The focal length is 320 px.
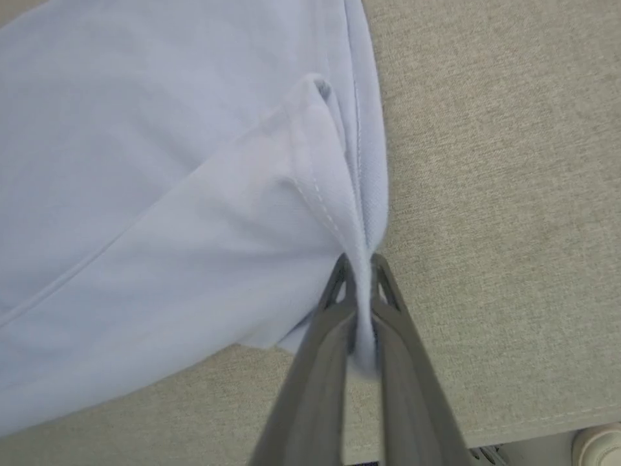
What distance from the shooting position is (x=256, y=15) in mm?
173

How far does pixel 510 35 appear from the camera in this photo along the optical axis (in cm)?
13.3

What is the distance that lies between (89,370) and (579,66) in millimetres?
292

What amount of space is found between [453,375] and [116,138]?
8.82 inches

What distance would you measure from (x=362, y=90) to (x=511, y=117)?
6.7 centimetres

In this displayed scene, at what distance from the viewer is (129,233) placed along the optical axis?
0.603 ft

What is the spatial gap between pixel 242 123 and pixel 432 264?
11.9cm

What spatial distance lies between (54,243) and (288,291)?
159mm

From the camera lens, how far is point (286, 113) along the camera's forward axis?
15.2 centimetres

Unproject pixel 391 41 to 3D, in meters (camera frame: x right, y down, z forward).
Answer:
(0.039, -0.093, 0.150)

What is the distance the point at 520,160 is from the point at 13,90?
33.3 centimetres

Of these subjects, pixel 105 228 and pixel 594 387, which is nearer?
pixel 594 387

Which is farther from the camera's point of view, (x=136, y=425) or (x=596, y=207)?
(x=136, y=425)

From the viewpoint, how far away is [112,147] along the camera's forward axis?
0.20 metres

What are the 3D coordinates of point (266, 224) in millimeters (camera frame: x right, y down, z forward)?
(-19, -3, 148)

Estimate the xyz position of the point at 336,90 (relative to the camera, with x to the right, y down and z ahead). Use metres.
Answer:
(0.012, -0.066, 0.148)

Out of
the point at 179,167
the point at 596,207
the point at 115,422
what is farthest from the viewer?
the point at 115,422

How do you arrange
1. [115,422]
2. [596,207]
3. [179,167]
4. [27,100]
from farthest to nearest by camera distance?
[27,100] > [115,422] > [179,167] > [596,207]

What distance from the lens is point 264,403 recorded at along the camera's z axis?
0.556 ft

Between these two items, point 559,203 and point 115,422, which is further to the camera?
point 115,422

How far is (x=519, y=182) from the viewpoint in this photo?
0.13 meters

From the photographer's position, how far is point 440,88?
14.1cm

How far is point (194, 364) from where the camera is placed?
0.18 metres
